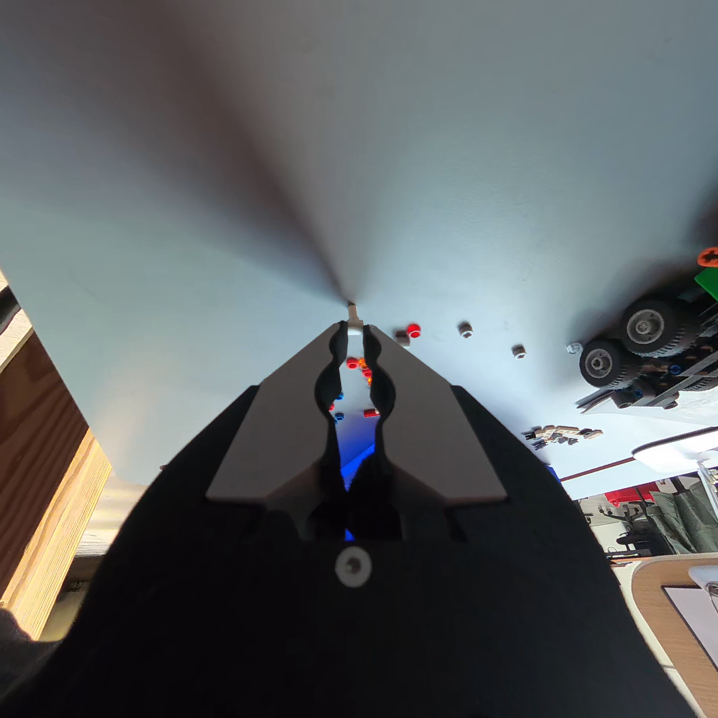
which farther the spot at x=82, y=315 vs the spot at x=609, y=426 = spot at x=609, y=426
est. distance the spot at x=73, y=489 to the spot at x=584, y=485 (inches) = 32.5
closer one (the spot at x=579, y=552, the spot at x=73, y=489) = spot at x=579, y=552
depth excess of the spot at x=649, y=363 over the spot at x=582, y=118 (inches) = 3.2
straight-line distance the spot at x=579, y=552 to the spot at x=82, y=315 (inches) = 8.4
the spot at x=584, y=485 distance from viewpoint (inches) = 19.5
direct distance the spot at x=609, y=426–the spot at x=582, y=118 (inches) = 12.1
